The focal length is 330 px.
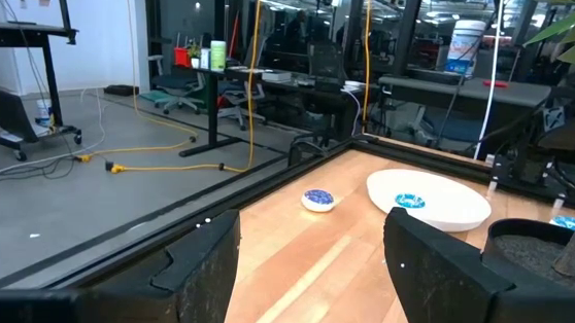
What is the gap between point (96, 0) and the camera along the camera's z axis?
420.3cm

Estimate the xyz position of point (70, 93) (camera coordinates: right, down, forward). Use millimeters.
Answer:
(-3100, -978, 4711)

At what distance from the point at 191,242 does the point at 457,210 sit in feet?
1.76

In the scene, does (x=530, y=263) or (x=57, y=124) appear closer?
(x=530, y=263)

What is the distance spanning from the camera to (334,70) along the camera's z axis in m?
2.38

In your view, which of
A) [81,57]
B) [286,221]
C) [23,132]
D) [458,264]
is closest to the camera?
[458,264]

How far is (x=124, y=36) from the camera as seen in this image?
453.3cm

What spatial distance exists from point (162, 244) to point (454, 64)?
4.372ft

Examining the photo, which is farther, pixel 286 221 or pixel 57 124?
pixel 57 124

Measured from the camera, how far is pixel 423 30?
8.258ft

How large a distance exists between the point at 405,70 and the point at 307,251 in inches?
39.04

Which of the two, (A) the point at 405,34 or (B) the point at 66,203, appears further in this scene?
(B) the point at 66,203

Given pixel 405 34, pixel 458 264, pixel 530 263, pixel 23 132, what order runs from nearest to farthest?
1. pixel 458 264
2. pixel 530 263
3. pixel 405 34
4. pixel 23 132

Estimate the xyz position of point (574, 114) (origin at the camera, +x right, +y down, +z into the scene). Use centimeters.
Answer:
(46.2, -7.5, 53.7)

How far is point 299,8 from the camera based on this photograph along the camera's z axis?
3801 millimetres

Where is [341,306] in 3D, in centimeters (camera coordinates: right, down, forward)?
(5.5, 14.6, 33.4)

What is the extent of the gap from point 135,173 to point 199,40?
2.40 m

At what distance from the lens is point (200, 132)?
3681 millimetres

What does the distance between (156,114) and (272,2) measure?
1971mm

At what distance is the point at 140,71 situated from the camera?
4.76 meters

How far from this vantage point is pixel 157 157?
2880 millimetres

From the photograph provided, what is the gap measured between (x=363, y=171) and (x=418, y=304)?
62.2 centimetres

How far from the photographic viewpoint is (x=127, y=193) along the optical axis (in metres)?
2.24
